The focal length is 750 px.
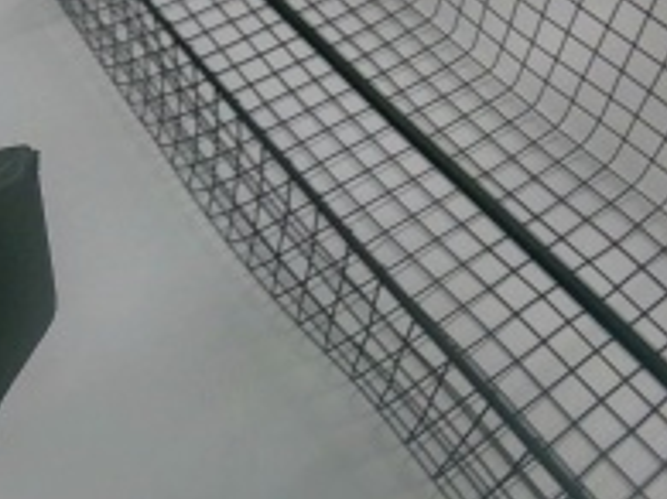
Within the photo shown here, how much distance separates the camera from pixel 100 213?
272mm

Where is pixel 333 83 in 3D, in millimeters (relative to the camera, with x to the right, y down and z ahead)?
(0, -71, 312)

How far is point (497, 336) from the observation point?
254 millimetres

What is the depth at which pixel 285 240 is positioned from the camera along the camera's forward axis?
270 millimetres

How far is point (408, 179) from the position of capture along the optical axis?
0.28 metres

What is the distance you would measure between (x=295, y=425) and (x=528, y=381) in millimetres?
77

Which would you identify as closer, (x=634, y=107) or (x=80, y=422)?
(x=80, y=422)

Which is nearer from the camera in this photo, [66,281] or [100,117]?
[66,281]

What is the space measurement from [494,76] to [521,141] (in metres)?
0.04

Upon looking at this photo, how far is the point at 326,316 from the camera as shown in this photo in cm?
25.3

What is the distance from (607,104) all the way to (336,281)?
0.13 metres

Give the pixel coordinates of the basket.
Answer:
(425,135)

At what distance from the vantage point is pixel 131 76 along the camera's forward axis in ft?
1.02

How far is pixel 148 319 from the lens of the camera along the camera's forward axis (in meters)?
0.25

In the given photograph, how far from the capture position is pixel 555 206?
0.933ft

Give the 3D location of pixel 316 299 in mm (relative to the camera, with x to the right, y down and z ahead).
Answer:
(-6, 17, 256)

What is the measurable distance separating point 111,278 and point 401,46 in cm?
16.3
